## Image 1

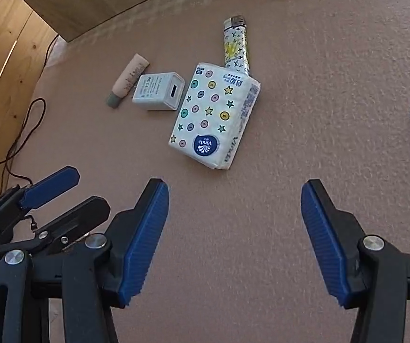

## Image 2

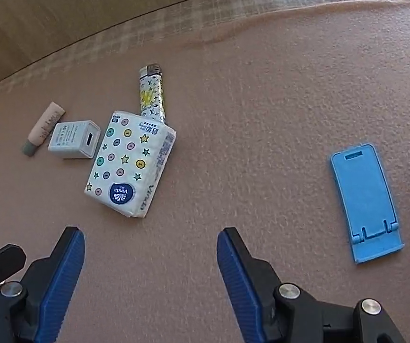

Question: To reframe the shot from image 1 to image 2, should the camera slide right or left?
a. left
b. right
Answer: b. right

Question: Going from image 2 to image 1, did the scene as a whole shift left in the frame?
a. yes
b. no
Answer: b. no

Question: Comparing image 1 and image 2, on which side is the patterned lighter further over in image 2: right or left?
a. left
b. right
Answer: a. left

